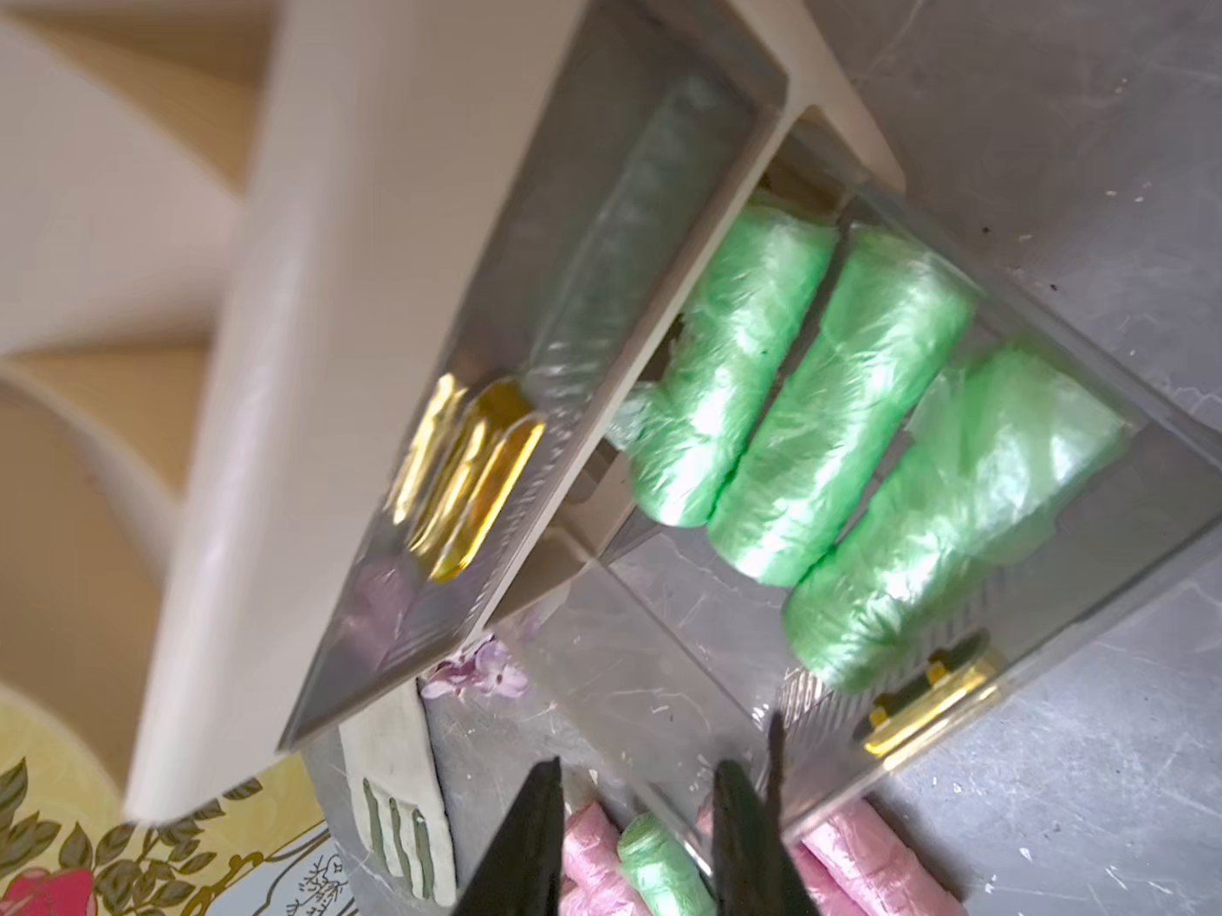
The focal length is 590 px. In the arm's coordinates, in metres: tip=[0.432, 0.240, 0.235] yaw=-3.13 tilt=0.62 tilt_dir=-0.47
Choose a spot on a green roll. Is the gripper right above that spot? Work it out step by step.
Green roll: at (902, 308)
Going straight down, the gripper lands at: (813, 568)
Offset right in the image: about 0.021 m
Offset up in the image: about 0.076 m
Image right, in the arm's axes = (cos(yaw), sin(yaw)) = (cos(-3.13), sin(-3.13)) = (-1.000, -0.012)
Image up, in the arm's axes = (-sin(yaw), cos(yaw)) = (0.012, -1.000)
Move = offset right * image right + offset up * image up = 0.021 * (-1.000, -0.012) + 0.076 * (0.012, -1.000) = (-0.020, -0.076) m
New position = tip + move = (0.432, 0.240) + (-0.020, -0.076) = (0.412, 0.164) m
Distance to move = sqrt((-0.020)^2 + (-0.076)^2) = 0.079 m
Lined up (within 0.02 m)? 0.079 >= 0.02, so no
